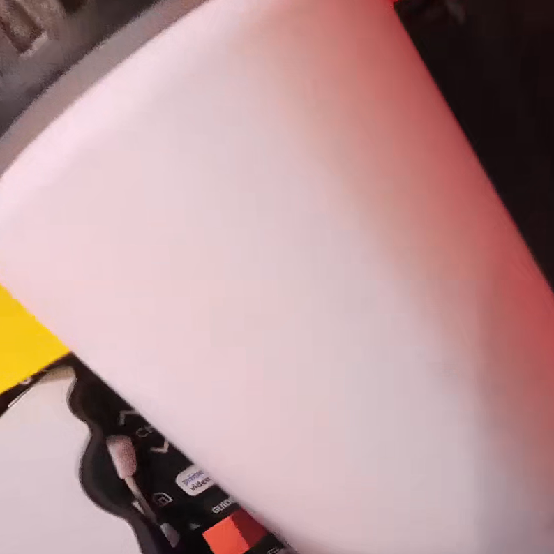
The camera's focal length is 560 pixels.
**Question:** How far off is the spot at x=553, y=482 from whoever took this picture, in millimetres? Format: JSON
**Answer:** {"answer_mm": 82}

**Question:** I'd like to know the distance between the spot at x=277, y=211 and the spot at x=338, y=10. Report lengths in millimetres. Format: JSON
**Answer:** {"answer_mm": 25}

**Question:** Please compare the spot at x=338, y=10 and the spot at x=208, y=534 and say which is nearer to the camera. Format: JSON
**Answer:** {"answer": "spot at x=338, y=10"}

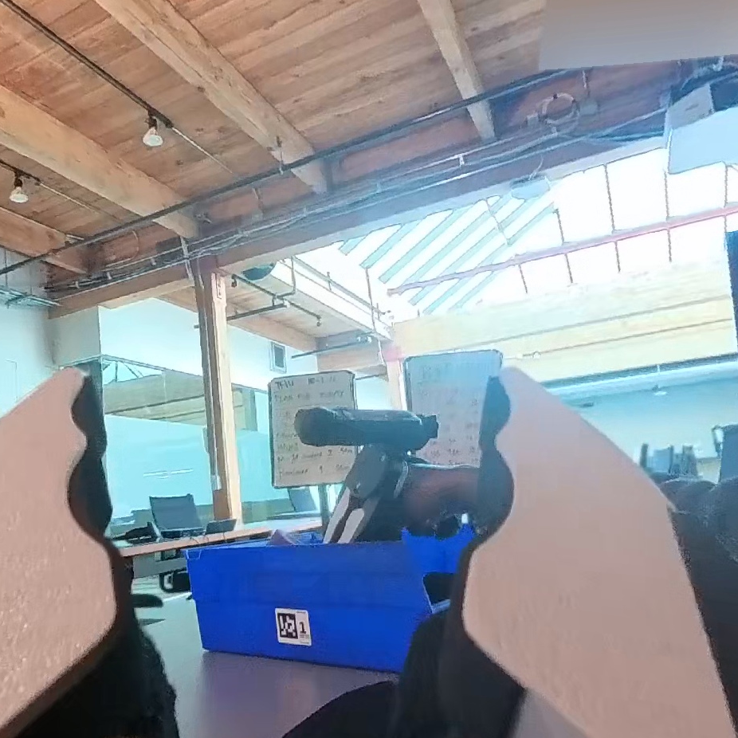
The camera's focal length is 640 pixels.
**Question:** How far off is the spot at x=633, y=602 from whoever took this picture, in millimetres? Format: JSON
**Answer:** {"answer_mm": 77}

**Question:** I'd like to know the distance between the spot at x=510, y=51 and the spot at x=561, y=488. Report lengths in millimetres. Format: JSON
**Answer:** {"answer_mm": 4531}

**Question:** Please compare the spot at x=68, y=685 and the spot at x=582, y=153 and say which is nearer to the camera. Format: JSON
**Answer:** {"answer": "spot at x=68, y=685"}

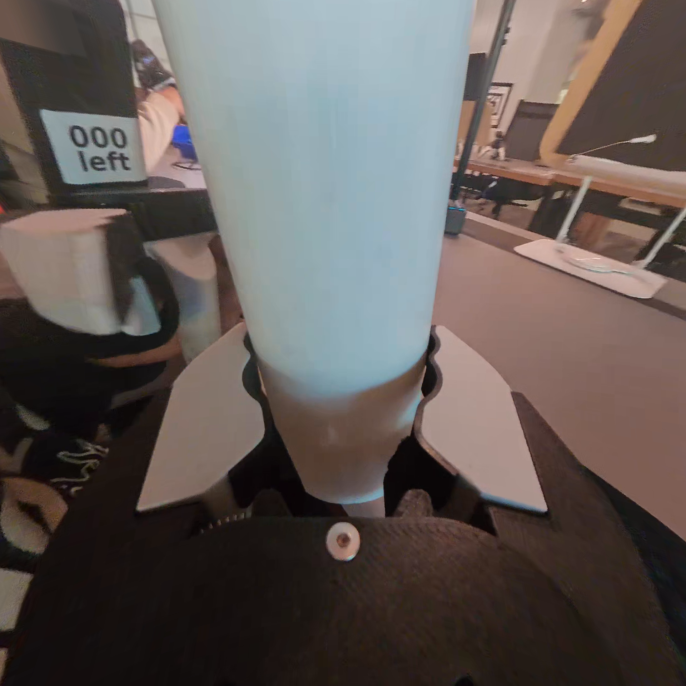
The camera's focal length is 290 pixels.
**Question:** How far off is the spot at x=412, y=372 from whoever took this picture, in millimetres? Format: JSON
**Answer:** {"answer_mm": 106}

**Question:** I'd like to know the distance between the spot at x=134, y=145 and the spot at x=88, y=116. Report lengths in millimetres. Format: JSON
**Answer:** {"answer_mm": 21}

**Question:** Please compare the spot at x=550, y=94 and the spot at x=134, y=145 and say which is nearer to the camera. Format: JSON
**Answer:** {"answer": "spot at x=134, y=145"}

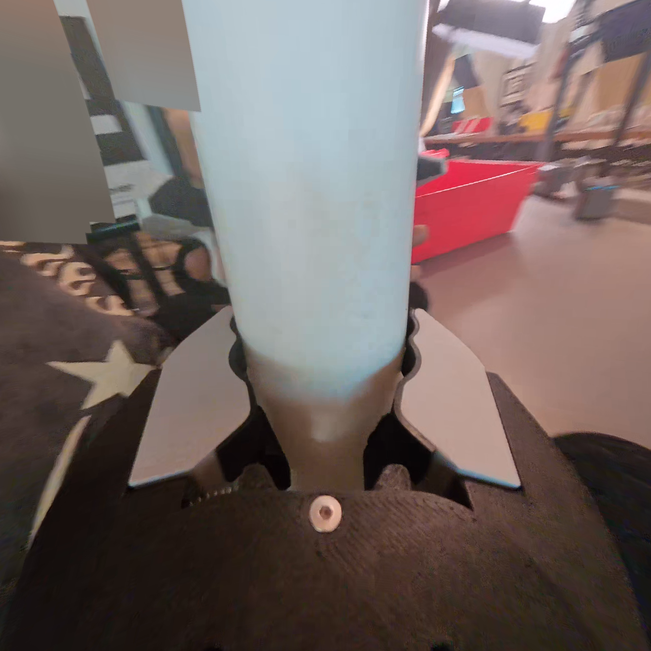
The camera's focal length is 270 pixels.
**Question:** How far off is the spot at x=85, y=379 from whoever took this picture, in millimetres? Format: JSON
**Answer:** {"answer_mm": 154}

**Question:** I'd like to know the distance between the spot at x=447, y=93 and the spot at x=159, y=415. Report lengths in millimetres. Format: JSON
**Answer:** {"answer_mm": 4804}

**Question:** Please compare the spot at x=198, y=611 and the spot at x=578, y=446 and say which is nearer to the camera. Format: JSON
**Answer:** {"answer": "spot at x=198, y=611"}

